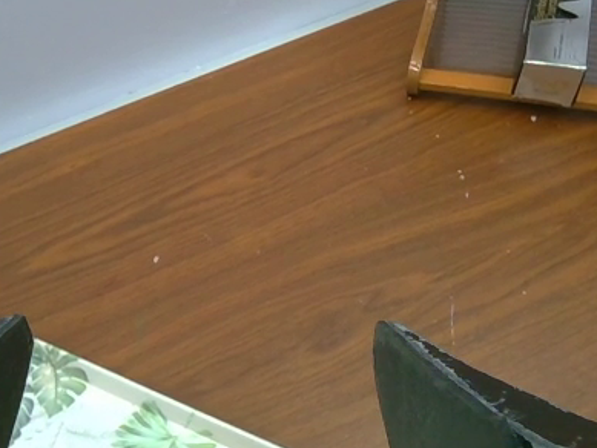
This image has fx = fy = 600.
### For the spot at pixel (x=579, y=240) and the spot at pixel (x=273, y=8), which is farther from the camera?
The spot at pixel (x=273, y=8) is the farther one.

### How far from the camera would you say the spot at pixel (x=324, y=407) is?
The camera is 41.6 cm from the spot at pixel (x=324, y=407).

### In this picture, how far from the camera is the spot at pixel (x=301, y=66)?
That's 63.3 cm.

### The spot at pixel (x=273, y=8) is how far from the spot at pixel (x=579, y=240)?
Straight line: 39.5 cm.

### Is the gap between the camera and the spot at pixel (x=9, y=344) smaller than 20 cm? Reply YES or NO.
YES

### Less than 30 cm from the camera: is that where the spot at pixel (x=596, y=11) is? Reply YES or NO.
NO

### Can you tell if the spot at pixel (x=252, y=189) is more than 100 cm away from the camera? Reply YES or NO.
NO

